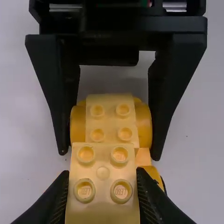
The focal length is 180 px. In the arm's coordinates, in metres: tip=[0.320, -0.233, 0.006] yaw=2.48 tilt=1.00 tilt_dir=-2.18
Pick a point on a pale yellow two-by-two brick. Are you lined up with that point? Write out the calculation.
Pale yellow two-by-two brick: pixel (102, 168)
Where the gripper would land if it went straight down: (103, 179)
Error right in the image ≈ 0.001 m
Error up in the image ≈ 0.004 m
Image right, in the arm's axes = (cos(yaw), sin(yaw)) = (cos(2.48), sin(2.48)) = (-0.789, 0.614)
Image up, in the arm's axes = (-sin(yaw), cos(yaw)) = (-0.614, -0.789)
Move = error right × image right + error up × image up = 0.001 × (-0.789, 0.614) + 0.004 × (-0.614, -0.789) = (-0.003, -0.003) m
Target = tip + move = (0.320, -0.233) + (-0.003, -0.003) = (0.317, -0.236) m
Distance to move = √((-0.003)² + (-0.003)²) = 0.004 m
Lined up (within 0.02 m)? 0.004 < 0.02, so yes
